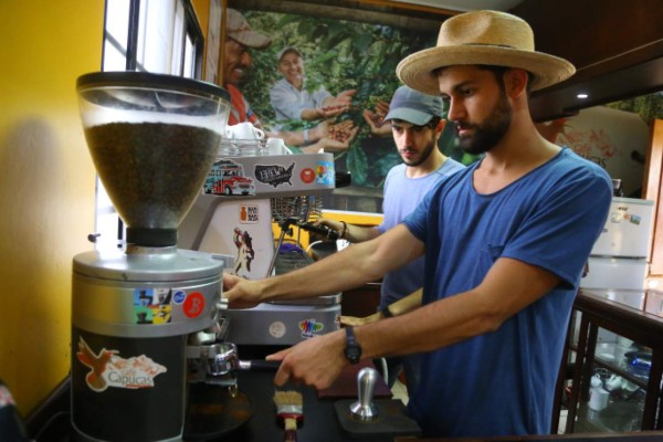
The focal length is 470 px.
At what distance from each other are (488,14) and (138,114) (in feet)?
3.05

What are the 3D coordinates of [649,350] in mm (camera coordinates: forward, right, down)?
(2631, 1775, 726)

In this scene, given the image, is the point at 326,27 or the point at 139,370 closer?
the point at 139,370

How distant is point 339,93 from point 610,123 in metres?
3.40

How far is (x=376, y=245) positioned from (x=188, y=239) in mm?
528

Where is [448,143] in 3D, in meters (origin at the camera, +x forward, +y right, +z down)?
(4.64, 1.15, -0.77)

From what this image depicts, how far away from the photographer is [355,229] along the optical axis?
239cm

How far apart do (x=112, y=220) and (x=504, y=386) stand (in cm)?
133

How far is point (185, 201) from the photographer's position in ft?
2.46

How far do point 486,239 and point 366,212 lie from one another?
3.43 m

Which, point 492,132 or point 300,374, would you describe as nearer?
point 300,374

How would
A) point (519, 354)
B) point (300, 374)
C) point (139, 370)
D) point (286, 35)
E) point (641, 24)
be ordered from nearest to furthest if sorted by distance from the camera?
point (139, 370), point (300, 374), point (519, 354), point (641, 24), point (286, 35)

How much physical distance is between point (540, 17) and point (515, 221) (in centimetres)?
386

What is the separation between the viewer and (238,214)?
4.08ft

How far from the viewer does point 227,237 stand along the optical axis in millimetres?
1249

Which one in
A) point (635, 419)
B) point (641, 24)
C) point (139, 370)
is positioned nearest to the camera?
point (139, 370)

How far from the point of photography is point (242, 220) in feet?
4.09

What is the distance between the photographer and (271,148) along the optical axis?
1369 mm

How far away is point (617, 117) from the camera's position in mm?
5594

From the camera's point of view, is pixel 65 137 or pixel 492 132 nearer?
pixel 65 137

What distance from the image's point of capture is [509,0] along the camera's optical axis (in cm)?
441

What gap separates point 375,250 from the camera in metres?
1.37

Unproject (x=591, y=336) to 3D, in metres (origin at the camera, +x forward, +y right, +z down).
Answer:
(2.24, 1.24, 0.55)
